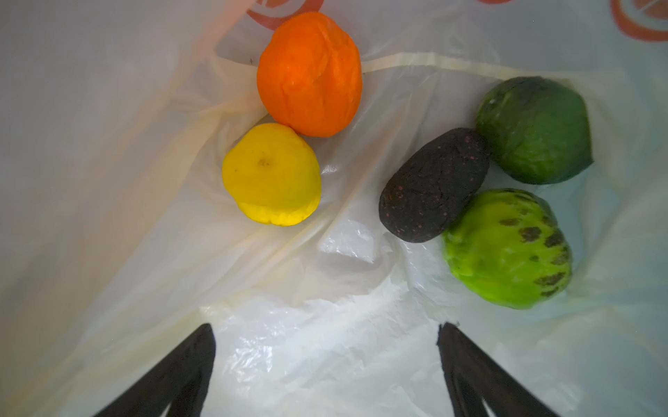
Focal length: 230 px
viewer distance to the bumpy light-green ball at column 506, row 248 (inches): 6
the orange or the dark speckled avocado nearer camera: orange
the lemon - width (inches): 3
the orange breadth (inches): 3
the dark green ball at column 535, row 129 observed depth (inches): 6
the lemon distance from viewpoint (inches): 6
